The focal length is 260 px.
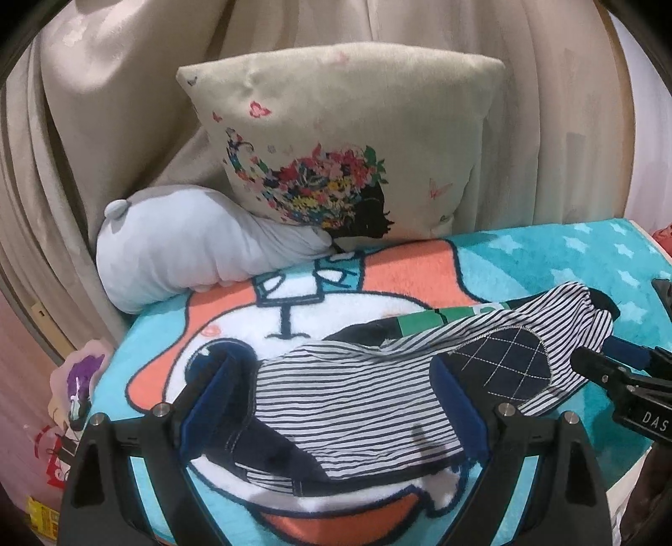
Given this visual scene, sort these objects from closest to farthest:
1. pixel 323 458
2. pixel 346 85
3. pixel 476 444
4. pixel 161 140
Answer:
1. pixel 476 444
2. pixel 323 458
3. pixel 346 85
4. pixel 161 140

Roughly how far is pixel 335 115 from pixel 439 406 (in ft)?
0.927

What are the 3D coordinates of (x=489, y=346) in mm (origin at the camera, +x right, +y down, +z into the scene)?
(146, 60, 206)

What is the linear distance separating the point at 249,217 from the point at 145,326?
0.273 metres

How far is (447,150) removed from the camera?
0.253m

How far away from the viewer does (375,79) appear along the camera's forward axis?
193 millimetres

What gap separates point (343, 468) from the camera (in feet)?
0.487

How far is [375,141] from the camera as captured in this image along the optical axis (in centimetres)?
23.7

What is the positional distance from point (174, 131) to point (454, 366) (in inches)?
19.45

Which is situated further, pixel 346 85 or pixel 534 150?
pixel 534 150

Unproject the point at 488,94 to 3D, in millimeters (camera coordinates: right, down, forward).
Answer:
(177, -215, 197)

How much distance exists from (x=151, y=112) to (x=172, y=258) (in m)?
0.243

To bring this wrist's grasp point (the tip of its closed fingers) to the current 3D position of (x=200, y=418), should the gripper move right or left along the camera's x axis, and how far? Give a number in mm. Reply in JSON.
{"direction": "left", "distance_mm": 46}

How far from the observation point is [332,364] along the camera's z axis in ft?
0.767

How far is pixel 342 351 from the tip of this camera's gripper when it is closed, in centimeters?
11.3

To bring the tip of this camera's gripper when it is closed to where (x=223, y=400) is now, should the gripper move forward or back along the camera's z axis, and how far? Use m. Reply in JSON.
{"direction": "back", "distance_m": 0.039}

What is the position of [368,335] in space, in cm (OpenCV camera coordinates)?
(3.2, 5.1, 24.1)

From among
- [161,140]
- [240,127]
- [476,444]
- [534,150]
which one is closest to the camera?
[476,444]

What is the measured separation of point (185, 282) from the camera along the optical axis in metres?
0.363

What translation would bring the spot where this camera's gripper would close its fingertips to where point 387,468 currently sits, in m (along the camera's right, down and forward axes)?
(0.037, 0.096, 0.014)

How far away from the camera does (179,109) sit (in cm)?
29.9

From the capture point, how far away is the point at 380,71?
0.616ft

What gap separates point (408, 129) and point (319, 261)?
0.763ft

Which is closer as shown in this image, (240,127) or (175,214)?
(240,127)

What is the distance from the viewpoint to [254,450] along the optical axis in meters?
0.173

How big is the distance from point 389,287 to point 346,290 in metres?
0.054

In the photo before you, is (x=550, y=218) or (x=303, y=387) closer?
(x=303, y=387)
